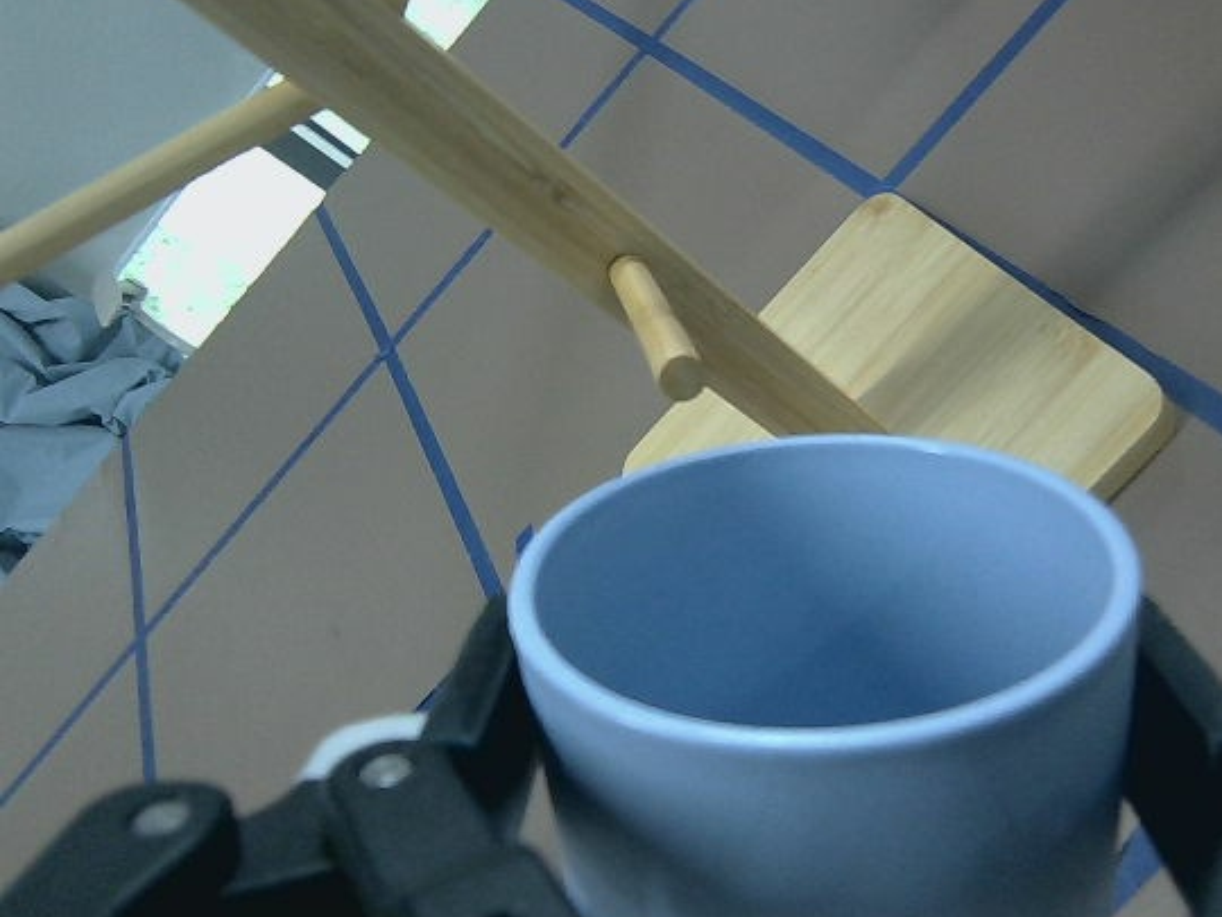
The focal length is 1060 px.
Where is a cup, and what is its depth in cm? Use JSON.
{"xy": [827, 666], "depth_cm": 17.2}
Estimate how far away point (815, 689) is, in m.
0.173
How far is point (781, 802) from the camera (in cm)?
10.2
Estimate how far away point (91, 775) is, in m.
0.604
